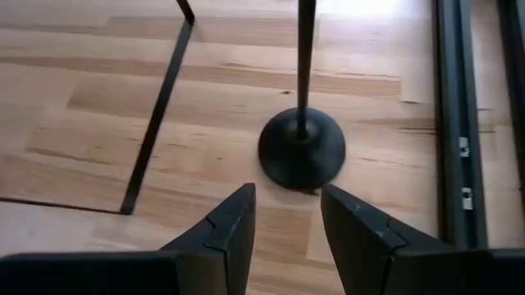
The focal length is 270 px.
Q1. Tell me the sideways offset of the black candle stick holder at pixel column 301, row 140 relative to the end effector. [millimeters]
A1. Right: 16 millimeters

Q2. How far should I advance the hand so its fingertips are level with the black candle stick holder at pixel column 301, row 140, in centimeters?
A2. Roughly 10.3 centimeters

